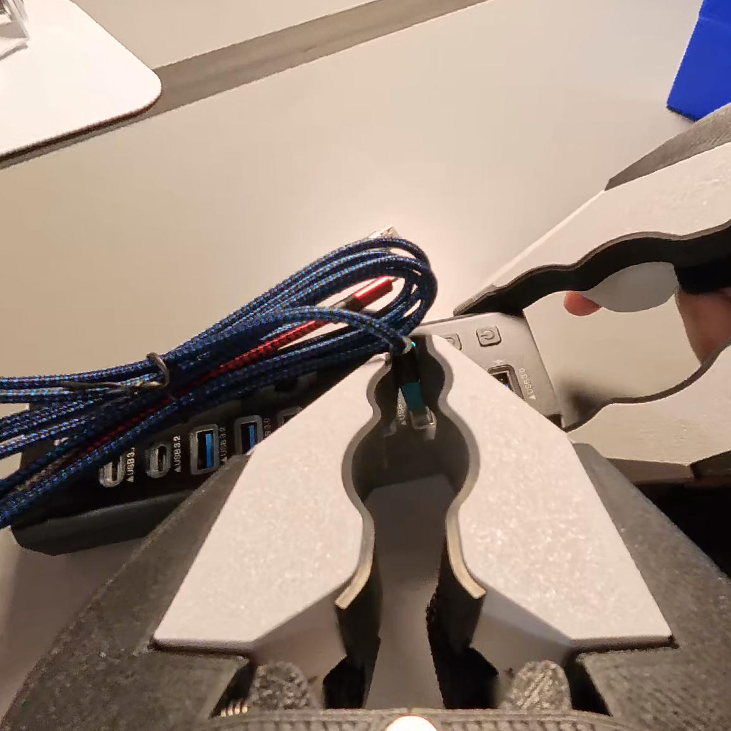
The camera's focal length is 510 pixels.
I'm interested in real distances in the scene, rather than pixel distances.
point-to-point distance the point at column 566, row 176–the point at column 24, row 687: 32.6 cm
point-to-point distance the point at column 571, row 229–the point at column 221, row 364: 11.3 cm
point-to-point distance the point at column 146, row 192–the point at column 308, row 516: 24.9 cm
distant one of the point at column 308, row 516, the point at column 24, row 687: The point at column 24, row 687
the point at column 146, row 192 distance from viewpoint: 28.0 cm
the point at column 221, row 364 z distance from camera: 14.1 cm
